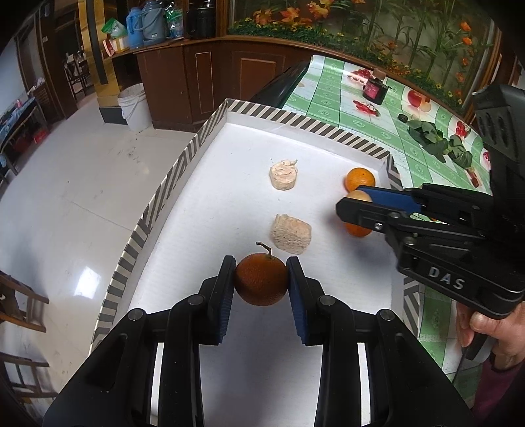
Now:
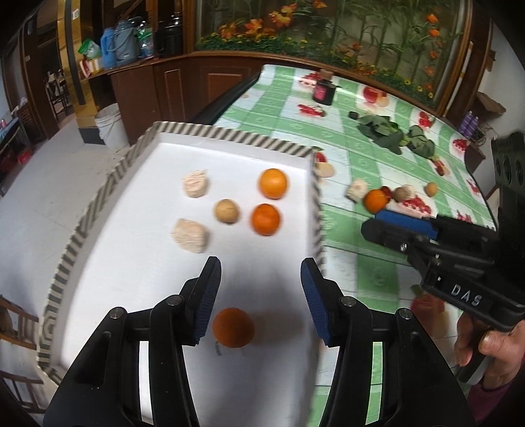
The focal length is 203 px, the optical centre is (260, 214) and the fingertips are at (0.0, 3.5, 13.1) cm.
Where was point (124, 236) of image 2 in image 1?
[200, 231]
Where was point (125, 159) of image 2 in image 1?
[197, 138]
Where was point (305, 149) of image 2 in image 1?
[382, 150]
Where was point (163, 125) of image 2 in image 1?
[234, 104]
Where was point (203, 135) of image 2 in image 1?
[281, 120]
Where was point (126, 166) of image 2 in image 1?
[197, 145]
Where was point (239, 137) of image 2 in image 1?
[322, 129]
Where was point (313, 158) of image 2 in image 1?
[389, 160]
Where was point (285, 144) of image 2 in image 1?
[365, 143]
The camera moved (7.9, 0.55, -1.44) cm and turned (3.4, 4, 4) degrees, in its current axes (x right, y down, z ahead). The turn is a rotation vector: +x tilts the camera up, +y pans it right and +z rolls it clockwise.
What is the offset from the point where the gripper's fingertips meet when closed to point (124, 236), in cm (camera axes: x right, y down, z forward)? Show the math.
In image 1: (200, 231)
Lens distortion: too large to triangulate
Depth by eye ≈ 17.2 cm
Right of the camera ≈ -13.9 cm
Down from the camera ≈ 2.3 cm
Offset = (right, down, depth) − fingertips = (-13.9, 2.3, 17.2) − (0.0, 3.5, 13.1) = (-13.9, -1.2, 4.1) cm
Is that point where the fingertips would close? no
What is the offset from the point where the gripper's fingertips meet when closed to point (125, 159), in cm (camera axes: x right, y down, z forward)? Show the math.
In image 1: (197, 138)
Lens distortion: too large to triangulate
Depth by eye ≈ 18.9 cm
Right of the camera ≈ -15.5 cm
Down from the camera ≈ -6.3 cm
Offset = (right, down, depth) − fingertips = (-15.5, -6.3, 18.9) − (0.0, 3.5, 13.1) = (-15.5, -9.8, 5.8) cm
Is that point where the fingertips would close? no
